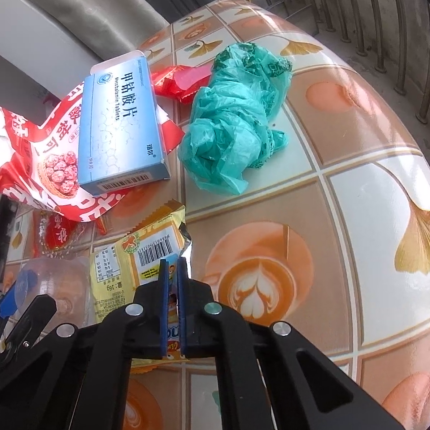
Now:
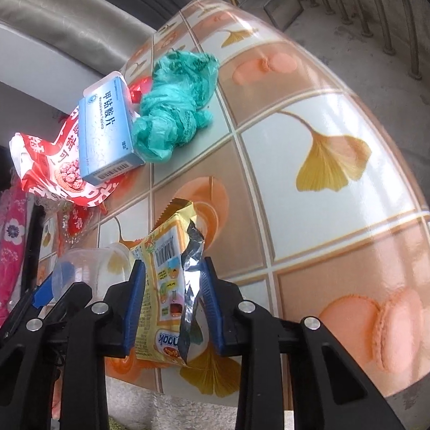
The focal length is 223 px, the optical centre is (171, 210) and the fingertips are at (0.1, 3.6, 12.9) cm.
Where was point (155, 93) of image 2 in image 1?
[225, 90]
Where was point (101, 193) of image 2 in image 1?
[98, 204]
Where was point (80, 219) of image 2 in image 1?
[64, 230]
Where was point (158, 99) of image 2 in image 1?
[233, 100]
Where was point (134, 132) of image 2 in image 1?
[196, 141]
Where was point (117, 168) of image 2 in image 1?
[133, 179]
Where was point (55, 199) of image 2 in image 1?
[37, 207]
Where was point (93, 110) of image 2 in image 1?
[105, 93]
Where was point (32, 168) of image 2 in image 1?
[11, 161]
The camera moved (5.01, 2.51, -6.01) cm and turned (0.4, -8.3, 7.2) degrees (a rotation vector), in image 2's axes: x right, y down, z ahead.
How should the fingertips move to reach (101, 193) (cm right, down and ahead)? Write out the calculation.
Same point in image 1: (98, 204)
Lens distortion: small
Without the rotation = (98, 204) rotated by (-0.4, 8.3, -7.2) degrees = (132, 213)
Parallax in x = 132 - 101 = 31 px
Pixels from centre = 132 - 171 = -39 px
Depth = (focal length × move right - pixels from centre × move ahead) / parallax = (223 × 5.01 - (-39) × (-6.01)) / 31 = (1117.23 - 234.39) / 31 = 882.84 / 31 = 28.5 cm
Right of the camera ≈ -9.3 cm
Down from the camera ≈ -2.3 cm
Offset = (right, down, depth) - fingertips = (-9.3, -2.3, 28.5) - (0.1, 3.6, 12.9) = (-9.4, -5.9, 15.6) cm
If I closed now, would that point be between the fingertips? no
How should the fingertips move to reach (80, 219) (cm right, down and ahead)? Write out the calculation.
Same point in image 1: (64, 230)
Lens distortion: too large to triangulate
Estimated depth ≈ 31.4 cm
Right of the camera ≈ -13.6 cm
Down from the camera ≈ 1.4 cm
Offset = (right, down, depth) - fingertips = (-13.6, 1.4, 31.4) - (0.1, 3.6, 12.9) = (-13.7, -2.2, 18.5) cm
If I closed now, would that point be between the fingertips? no
